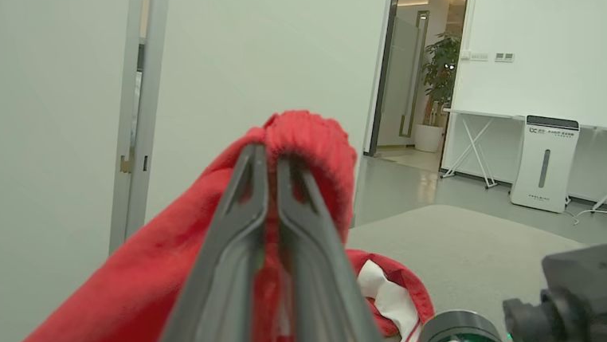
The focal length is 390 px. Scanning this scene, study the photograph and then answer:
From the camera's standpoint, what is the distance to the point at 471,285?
75.4 centimetres

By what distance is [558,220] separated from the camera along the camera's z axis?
3.16 metres

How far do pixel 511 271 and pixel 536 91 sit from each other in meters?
3.33

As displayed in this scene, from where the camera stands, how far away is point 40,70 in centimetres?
61.6

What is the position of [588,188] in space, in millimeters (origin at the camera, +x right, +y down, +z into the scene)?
(2335, 137, 3445)

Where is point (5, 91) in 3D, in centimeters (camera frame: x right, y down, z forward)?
(-49.1, -12.9, 58.1)

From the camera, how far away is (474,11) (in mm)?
3846

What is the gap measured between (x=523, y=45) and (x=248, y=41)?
3.48m

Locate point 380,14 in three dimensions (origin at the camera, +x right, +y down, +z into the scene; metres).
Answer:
(0.288, -0.582, 1.447)

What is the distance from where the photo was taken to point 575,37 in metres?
3.35

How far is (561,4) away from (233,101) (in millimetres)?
3571

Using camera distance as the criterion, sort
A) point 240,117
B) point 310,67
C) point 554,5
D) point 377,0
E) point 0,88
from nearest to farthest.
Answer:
point 0,88, point 240,117, point 310,67, point 377,0, point 554,5

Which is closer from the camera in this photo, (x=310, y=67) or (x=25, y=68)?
(x=25, y=68)

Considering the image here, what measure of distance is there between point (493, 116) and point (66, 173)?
13.035 feet

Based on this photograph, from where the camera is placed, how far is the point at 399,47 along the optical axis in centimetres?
475.4

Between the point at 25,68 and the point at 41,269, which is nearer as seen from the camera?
the point at 25,68

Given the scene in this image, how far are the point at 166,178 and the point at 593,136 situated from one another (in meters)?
3.65

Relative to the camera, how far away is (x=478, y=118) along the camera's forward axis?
4.03 meters

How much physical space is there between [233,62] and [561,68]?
3.50 metres

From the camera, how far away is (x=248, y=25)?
3.152 feet

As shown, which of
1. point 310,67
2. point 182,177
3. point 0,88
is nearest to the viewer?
point 0,88

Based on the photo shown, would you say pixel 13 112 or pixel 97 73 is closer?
pixel 13 112

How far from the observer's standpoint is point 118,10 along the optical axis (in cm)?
69.9
